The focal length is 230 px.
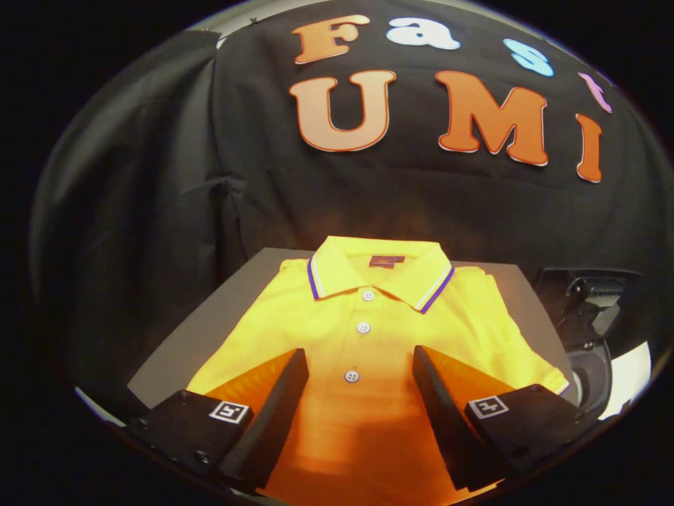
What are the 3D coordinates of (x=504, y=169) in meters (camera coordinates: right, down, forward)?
(0.486, -0.293, 0.487)

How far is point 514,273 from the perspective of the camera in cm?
26.1

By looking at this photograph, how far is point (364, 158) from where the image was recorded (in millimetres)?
612

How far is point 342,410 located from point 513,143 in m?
0.781

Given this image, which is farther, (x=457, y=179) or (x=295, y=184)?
(x=295, y=184)

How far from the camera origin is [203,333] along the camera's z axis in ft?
0.742

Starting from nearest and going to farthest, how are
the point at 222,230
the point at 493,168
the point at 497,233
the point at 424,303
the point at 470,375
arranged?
1. the point at 470,375
2. the point at 424,303
3. the point at 493,168
4. the point at 497,233
5. the point at 222,230

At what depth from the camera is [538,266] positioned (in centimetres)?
58.8

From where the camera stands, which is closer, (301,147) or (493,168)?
(493,168)

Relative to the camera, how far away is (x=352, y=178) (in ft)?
2.153

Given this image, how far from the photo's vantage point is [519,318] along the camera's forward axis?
183mm

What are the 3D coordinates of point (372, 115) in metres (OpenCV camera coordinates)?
(0.090, -0.456, 0.531)

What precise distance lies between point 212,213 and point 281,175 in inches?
12.52

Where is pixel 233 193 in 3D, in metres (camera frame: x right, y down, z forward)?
(-0.415, -0.268, 0.803)

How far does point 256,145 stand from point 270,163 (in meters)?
0.103

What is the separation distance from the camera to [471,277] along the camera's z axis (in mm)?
251

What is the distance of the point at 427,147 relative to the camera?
0.538m

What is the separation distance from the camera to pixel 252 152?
69.9 centimetres

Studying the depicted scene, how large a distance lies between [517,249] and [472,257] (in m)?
0.175

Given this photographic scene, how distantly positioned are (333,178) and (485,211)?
49.3 centimetres

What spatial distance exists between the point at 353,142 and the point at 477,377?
0.680 metres

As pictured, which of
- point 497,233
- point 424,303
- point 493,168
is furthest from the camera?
point 497,233

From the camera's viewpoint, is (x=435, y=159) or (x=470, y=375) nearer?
(x=470, y=375)
